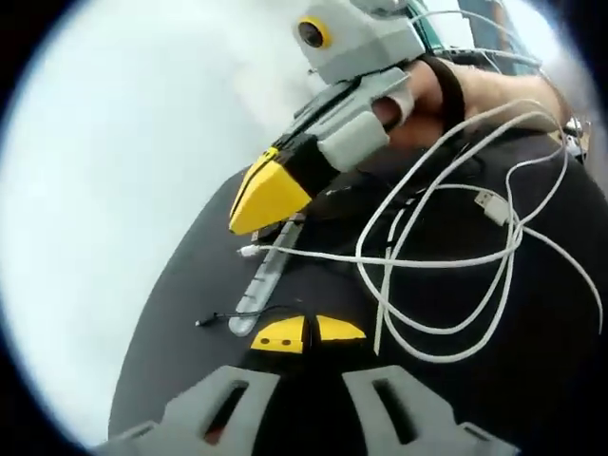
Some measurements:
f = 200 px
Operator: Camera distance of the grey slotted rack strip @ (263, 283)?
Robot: 15.2 centimeters
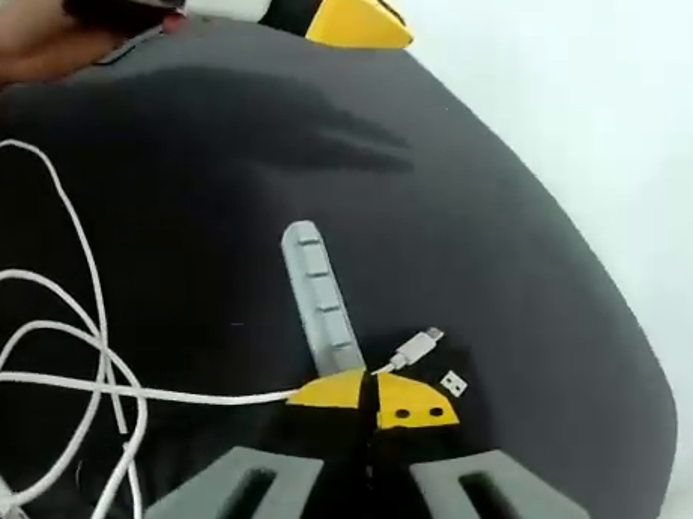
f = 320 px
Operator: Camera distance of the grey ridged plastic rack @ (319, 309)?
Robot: 13.4 centimeters
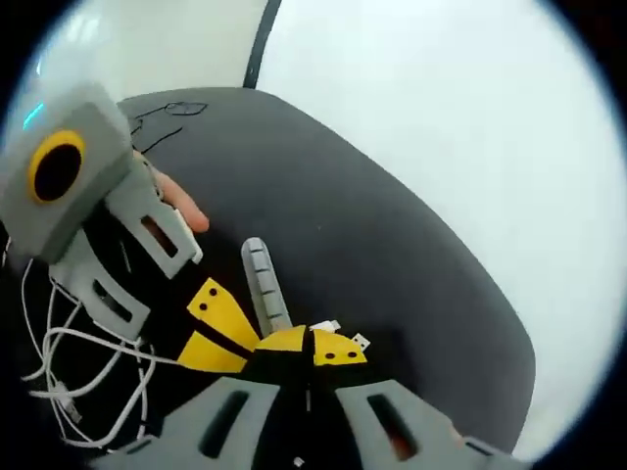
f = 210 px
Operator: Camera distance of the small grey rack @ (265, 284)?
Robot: 12.8 centimeters
